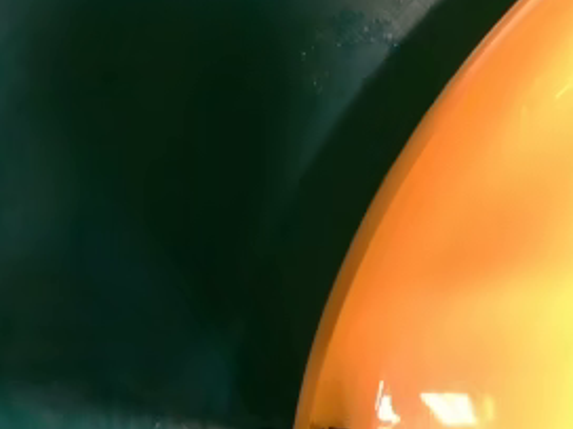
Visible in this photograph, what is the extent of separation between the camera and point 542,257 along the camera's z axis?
0.308 ft

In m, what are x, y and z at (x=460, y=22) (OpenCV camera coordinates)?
(0.022, -0.025, 0.087)

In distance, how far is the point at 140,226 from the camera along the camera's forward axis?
0.094 m

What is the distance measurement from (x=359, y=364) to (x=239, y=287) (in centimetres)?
2.0

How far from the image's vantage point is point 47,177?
9.2 cm

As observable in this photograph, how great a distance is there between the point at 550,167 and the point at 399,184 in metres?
0.020

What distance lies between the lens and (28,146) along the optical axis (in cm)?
9.1

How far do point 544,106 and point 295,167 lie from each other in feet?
0.110

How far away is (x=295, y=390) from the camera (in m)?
0.103

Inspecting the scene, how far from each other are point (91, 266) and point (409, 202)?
0.146 ft

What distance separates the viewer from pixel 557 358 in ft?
0.324

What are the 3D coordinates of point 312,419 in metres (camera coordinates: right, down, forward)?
(0.004, 0.029, 0.096)

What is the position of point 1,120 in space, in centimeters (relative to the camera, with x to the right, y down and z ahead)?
(-3.7, -1.2, 8.9)

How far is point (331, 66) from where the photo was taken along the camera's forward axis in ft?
0.292

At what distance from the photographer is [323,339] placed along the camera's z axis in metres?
0.097

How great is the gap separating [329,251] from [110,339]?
0.112 feet

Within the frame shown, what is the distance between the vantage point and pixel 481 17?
0.087 metres
